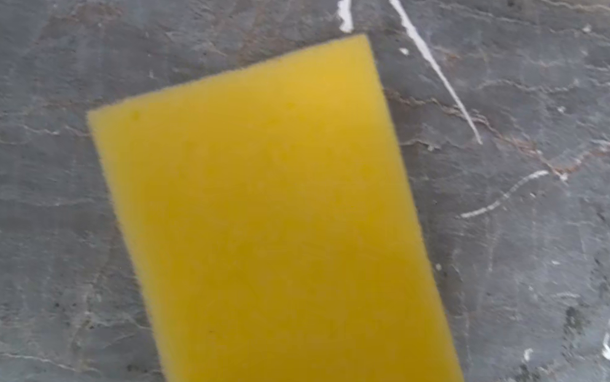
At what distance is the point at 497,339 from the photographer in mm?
126

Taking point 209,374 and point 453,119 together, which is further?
point 453,119

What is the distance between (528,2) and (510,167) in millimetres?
53

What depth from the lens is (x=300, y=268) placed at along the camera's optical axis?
4.02 inches

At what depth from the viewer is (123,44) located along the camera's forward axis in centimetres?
14.0

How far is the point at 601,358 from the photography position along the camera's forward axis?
0.123m

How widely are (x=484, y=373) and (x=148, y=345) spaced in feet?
0.352

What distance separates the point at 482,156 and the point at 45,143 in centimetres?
13.6

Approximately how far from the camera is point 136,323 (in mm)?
133

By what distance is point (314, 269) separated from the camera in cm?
10.2

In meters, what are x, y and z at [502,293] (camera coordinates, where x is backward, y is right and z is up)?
(-0.127, 0.066, -0.032)

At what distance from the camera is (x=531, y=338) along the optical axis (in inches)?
4.93

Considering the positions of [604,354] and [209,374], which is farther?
[604,354]

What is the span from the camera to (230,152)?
0.105m

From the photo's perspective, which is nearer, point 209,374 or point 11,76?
point 209,374

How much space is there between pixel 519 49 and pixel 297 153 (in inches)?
3.41

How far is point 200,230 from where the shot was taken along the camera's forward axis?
0.104 m

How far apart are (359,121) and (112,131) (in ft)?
0.195

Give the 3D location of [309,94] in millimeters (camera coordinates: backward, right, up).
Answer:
(-106, 2, 22)

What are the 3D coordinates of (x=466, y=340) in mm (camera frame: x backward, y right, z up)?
(-127, 54, -46)
